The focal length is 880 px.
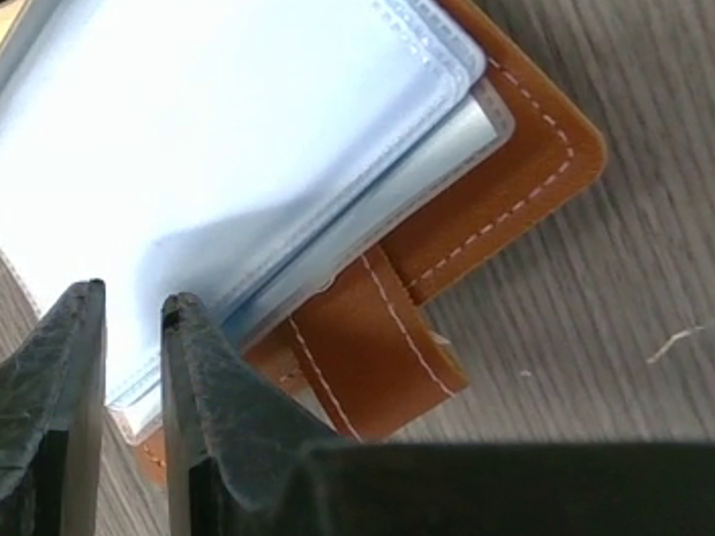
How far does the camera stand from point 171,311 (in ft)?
0.423

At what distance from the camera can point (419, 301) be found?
13.9 centimetres

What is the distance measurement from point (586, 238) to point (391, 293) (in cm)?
3.1

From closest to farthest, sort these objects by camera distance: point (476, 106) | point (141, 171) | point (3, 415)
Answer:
point (3, 415)
point (476, 106)
point (141, 171)

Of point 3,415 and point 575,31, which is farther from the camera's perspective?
point 575,31

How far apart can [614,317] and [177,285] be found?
69mm

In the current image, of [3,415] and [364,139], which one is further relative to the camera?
[364,139]

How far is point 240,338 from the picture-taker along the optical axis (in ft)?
0.470

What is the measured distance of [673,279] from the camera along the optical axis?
0.145m

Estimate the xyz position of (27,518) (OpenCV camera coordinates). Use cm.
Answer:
(-2.4, 1.9, 6.2)

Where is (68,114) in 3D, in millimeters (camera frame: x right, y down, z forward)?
(-51, -27, 149)

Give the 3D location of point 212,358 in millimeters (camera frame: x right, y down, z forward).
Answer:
(-18, 11, 108)

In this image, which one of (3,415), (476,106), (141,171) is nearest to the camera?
(3,415)

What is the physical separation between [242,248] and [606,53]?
60 mm

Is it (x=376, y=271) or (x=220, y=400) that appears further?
(x=376, y=271)

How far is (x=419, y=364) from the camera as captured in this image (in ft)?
0.466

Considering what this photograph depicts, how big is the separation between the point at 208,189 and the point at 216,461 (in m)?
0.072

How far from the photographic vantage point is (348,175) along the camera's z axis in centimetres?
13.0

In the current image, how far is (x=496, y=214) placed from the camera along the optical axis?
0.432 ft

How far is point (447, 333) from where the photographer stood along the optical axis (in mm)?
161

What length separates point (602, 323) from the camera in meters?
0.152

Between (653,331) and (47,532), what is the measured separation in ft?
0.345

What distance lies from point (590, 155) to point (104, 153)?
0.253 feet
